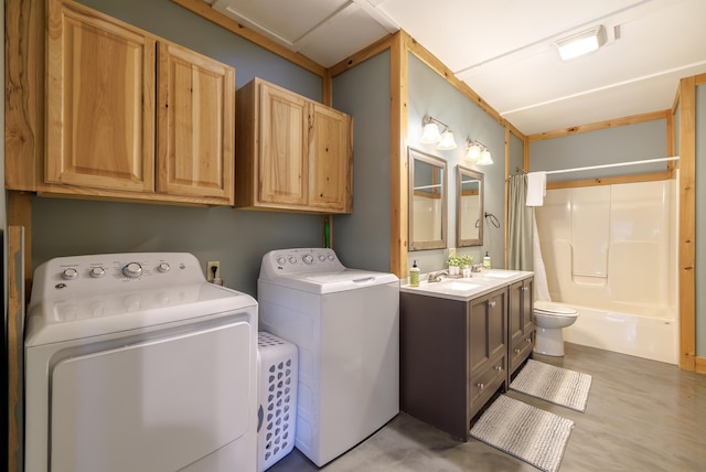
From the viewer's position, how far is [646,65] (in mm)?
2518

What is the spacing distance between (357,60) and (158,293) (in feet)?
6.71

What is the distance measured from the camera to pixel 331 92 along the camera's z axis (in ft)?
8.18

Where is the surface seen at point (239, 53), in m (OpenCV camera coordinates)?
(-0.73, -1.17, 1.97)

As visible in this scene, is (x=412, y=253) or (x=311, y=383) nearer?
(x=311, y=383)

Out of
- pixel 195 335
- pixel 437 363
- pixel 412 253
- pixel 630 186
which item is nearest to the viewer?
pixel 195 335

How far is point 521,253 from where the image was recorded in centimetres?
363

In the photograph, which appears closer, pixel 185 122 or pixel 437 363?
pixel 185 122

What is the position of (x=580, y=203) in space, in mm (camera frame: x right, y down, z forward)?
(2877, -411, 3865)

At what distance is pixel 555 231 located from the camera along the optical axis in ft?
13.3

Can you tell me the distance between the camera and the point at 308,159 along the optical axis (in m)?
2.01

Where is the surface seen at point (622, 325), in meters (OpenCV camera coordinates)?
(2.65, 0.88, 3.01)

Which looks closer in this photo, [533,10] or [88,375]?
[88,375]

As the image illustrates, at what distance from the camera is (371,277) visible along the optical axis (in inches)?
72.7

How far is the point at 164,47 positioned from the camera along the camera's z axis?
1423 millimetres

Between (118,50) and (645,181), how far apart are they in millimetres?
4824

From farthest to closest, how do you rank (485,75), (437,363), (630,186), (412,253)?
(630,186) > (485,75) > (412,253) > (437,363)

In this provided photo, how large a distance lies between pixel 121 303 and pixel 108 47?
3.49ft

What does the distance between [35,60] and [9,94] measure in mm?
167

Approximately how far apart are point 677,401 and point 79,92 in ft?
12.7

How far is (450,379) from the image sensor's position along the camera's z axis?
176cm

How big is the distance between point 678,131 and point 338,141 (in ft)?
10.6

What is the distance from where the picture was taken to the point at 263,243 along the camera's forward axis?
6.86ft
